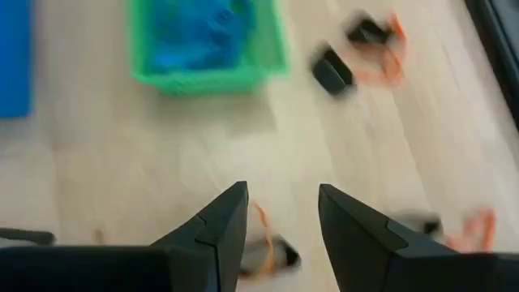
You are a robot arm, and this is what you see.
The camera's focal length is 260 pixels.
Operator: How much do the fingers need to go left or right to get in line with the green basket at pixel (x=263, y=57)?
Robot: Left 0.3 inches.
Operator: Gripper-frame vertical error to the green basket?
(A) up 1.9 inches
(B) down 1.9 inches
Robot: (A)
